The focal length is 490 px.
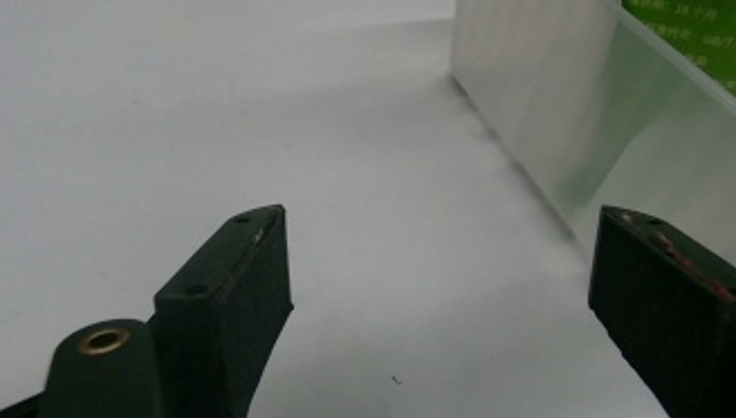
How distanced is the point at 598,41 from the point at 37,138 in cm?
23.8

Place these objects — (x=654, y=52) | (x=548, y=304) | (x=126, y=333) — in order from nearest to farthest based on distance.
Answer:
1. (x=126, y=333)
2. (x=654, y=52)
3. (x=548, y=304)

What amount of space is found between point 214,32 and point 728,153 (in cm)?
26.5

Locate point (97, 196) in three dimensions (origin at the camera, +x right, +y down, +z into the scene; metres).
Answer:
(-0.111, -0.005, 0.207)

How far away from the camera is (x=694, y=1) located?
0.524 feet

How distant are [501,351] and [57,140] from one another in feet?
0.698

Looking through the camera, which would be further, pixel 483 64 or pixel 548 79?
pixel 483 64

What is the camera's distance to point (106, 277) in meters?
0.184

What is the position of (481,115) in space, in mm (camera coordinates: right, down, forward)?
(61, -50, 257)

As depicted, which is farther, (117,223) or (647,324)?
(117,223)

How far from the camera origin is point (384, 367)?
0.549 feet

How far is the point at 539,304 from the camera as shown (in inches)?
7.34

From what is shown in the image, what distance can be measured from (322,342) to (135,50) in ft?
0.660

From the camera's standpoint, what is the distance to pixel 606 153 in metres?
0.170

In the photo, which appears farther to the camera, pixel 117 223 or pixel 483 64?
pixel 483 64

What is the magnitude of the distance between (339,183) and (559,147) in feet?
0.313

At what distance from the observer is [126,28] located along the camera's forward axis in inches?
11.34

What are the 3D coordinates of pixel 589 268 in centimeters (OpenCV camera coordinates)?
(9.3, 2.5, 19.9)

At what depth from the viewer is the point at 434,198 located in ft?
0.716

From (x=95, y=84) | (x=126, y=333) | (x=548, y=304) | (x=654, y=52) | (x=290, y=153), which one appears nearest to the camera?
(x=126, y=333)

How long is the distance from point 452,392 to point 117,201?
0.153m

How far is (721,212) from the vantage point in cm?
12.9

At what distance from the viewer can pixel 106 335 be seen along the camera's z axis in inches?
2.72
